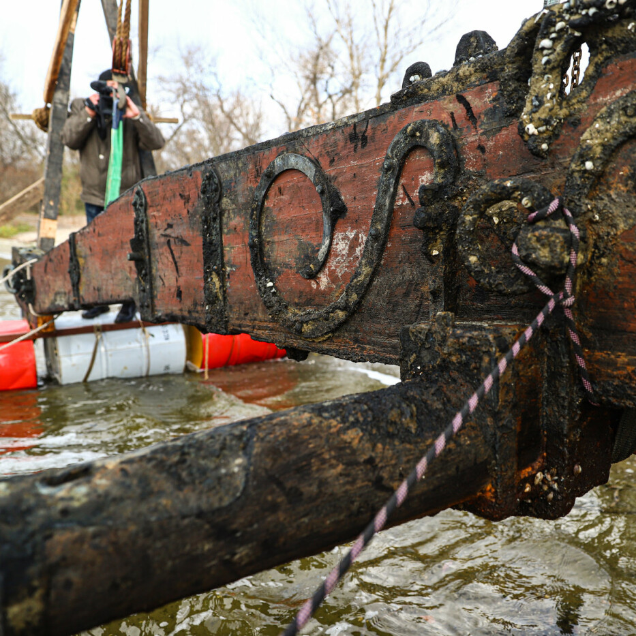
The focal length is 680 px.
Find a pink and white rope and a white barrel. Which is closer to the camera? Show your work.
Pink and white rope: at (467, 409), depth ≈ 82.2 cm
White barrel: at (113, 350), depth ≈ 390.1 cm
Depths: 82.2 < 390.1
Closer: pink and white rope
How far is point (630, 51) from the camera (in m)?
0.907
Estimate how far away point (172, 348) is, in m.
4.127
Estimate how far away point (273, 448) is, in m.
0.776
